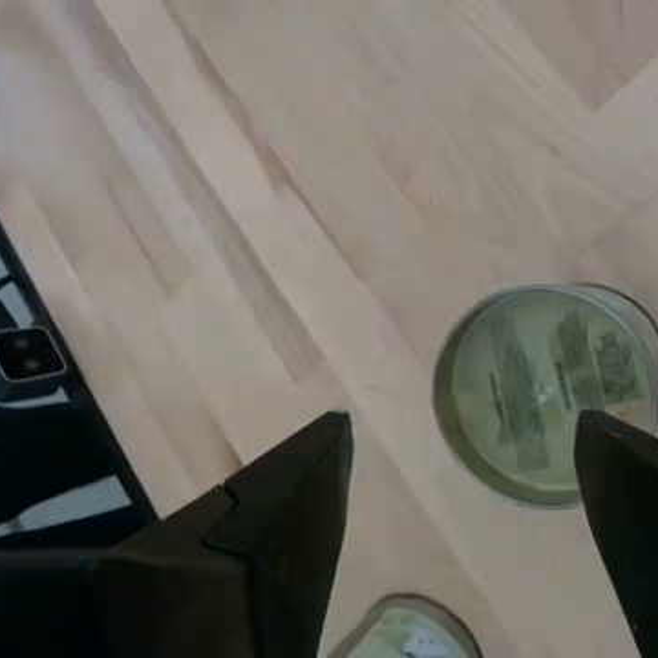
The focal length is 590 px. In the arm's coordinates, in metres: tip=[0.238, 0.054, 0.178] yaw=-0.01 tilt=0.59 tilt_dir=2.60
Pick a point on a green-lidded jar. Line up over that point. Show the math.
Green-lidded jar: pixel (551, 392)
Spot straight below the gripper: (594, 368)
Error right in the picture ≈ -0.014 m
Error up in the picture ≈ -0.010 m
Picture right, in the arm's axes = (cos(yaw), sin(yaw)) = (cos(-0.01), sin(-0.01)) = (1.000, -0.010)
Picture up, in the arm's axes = (-sin(yaw), cos(yaw)) = (0.010, 1.000)
Move = error right × picture right + error up × picture up = -0.014 × (1.000, -0.010) + (-0.010) × (0.010, 1.000) = (-0.014, -0.010) m
Target = tip + move = (0.238, 0.054) + (-0.014, -0.010) = (0.224, 0.044) m
Distance to move = √((-0.014)² + (-0.010)²) = 0.017 m
Lined up before moving (within 0.02 m)? 0.017 < 0.02, so yes
